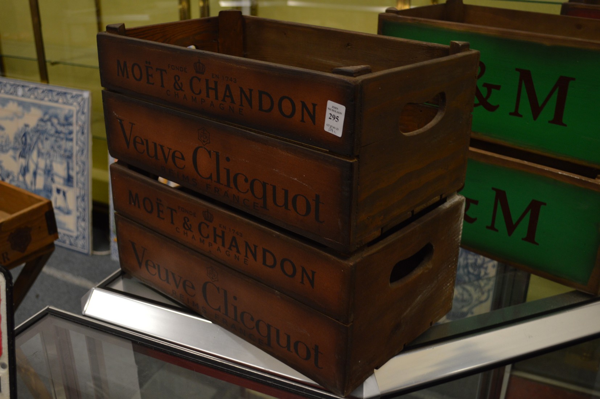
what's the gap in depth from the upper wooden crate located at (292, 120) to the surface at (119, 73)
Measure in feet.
0.7
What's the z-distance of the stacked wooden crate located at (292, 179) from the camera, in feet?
3.6
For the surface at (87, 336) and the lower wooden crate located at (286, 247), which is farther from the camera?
surface at (87, 336)
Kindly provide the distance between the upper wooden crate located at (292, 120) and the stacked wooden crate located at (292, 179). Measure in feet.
0.3
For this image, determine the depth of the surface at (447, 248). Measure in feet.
4.2
